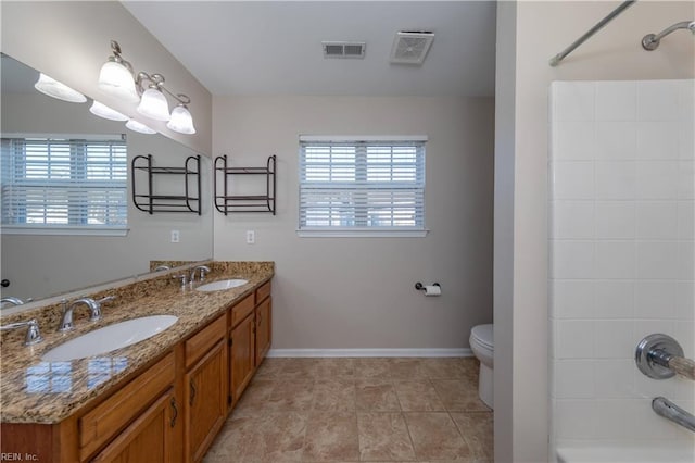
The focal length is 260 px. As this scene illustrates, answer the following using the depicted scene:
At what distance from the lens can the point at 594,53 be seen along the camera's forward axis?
1088 millimetres

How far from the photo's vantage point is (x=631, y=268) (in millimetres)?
1040

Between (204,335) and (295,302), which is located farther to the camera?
(295,302)

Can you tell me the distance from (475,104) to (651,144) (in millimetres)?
1589

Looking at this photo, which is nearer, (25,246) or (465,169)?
(25,246)

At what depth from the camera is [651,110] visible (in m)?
1.02

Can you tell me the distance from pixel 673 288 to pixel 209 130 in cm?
306

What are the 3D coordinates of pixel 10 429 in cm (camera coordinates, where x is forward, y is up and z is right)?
(64, -49, -83)

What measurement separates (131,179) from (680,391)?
2.79 m

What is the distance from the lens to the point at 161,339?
0.97 metres

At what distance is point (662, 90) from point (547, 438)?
1475 mm

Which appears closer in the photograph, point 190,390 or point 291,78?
point 190,390

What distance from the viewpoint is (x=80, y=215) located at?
1288mm

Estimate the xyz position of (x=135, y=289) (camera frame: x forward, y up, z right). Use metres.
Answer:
(1.53, -0.34, -1.25)

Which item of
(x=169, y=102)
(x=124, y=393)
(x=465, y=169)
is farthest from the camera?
(x=465, y=169)

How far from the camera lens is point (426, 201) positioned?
2.39 metres

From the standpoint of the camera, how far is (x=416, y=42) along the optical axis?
1.68 meters

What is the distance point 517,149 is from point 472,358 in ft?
6.66

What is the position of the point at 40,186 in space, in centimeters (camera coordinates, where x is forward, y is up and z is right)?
(113, 20, -133)

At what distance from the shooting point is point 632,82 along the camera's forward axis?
1.02 meters

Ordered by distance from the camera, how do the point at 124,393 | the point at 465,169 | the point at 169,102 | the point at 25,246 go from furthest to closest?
the point at 465,169 > the point at 169,102 > the point at 25,246 > the point at 124,393

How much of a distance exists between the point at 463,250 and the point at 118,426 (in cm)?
243

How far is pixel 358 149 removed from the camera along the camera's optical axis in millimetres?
2410
